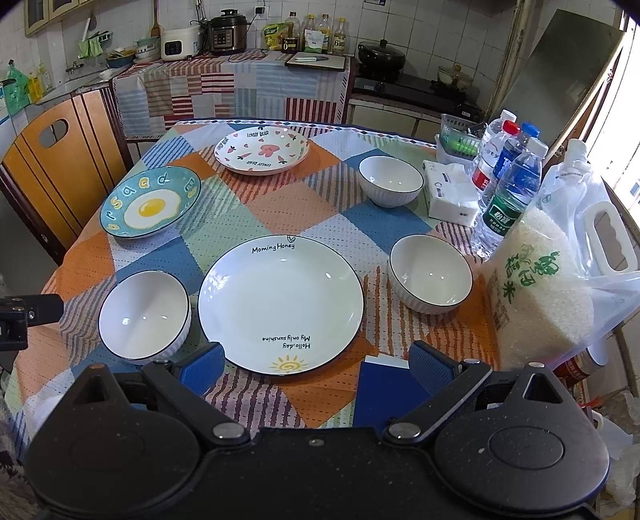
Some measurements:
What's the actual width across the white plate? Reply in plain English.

Roughly 19.8 cm.

